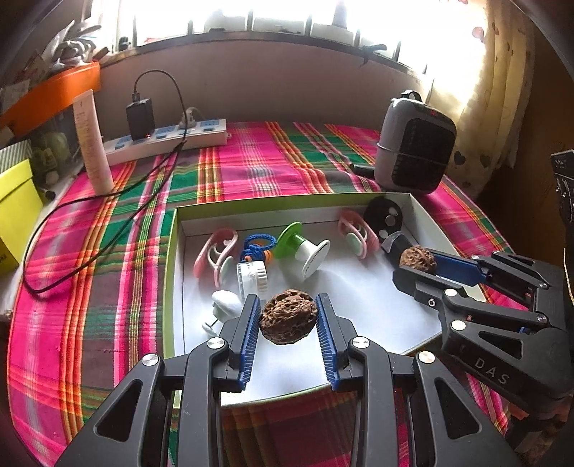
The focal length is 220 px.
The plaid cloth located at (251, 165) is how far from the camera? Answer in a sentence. The z-distance from the camera to the plaid cloth located at (251, 165) is 285 millimeters.
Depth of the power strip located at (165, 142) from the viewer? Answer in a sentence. Along the camera's viewing axis, the power strip located at (165, 142) is 288 millimeters out.
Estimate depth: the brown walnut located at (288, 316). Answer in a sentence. In camera coordinates, the brown walnut located at (288, 316) has a depth of 100 millimeters.
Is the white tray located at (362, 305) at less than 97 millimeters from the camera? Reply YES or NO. NO
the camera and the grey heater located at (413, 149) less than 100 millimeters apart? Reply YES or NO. NO
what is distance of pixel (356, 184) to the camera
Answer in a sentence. The depth of pixel (356, 184) is 280 millimeters.
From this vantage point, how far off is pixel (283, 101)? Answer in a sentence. Looking through the camera, pixel (283, 101) is about 460 millimeters away.
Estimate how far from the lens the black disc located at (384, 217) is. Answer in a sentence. The black disc located at (384, 217) is at a depth of 200 millimeters.
